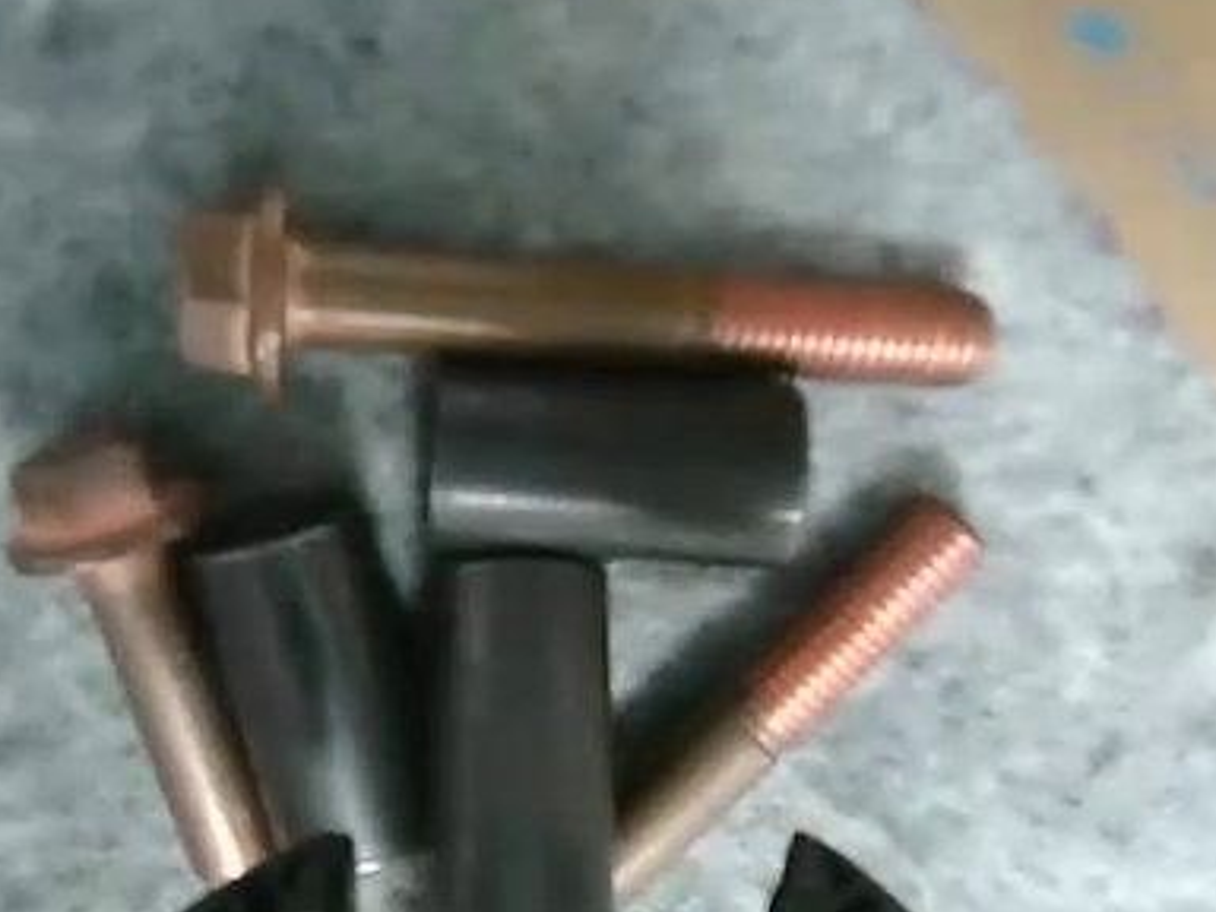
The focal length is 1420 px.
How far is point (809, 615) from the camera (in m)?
0.142
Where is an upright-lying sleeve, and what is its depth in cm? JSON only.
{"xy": [517, 736], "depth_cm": 13.0}
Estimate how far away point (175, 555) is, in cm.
13.4
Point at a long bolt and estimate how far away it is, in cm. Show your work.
Pixel: (571, 296)
Endpoints: (182, 291), (970, 291)
Apparent size = 970 - 182 = 788 px
Actual size: about 7.2 cm
Distance = focal length * actual size / apparent size = 1420 * 7.2 / 788 = 13.0 cm
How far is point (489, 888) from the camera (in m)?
0.129
